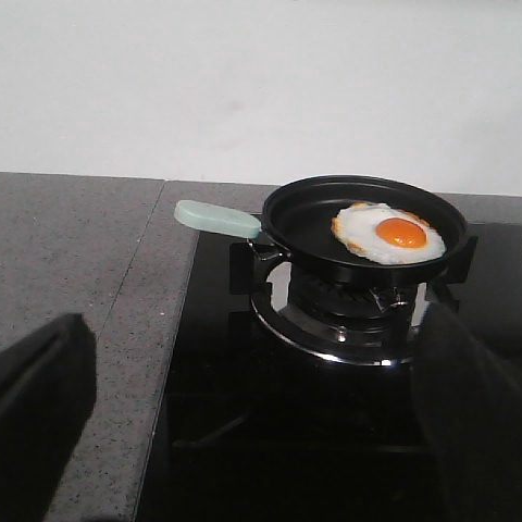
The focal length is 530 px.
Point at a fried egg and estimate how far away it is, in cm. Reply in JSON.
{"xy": [384, 234], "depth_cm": 43.3}
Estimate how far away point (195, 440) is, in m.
0.336
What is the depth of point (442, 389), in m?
0.101
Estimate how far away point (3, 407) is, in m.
0.076
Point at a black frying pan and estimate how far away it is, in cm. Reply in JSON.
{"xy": [300, 209], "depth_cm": 49.1}
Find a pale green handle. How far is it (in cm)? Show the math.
Pixel: (200, 216)
Edges: (174, 211), (259, 228)
Apparent size = √((259 − 174)² + (228 − 211)²) = 87 px
Actual size ≈ 6.3 cm
Distance = focal length × actual size ÷ apparent size = 530 × 6.3 ÷ 87 = 38.4 cm
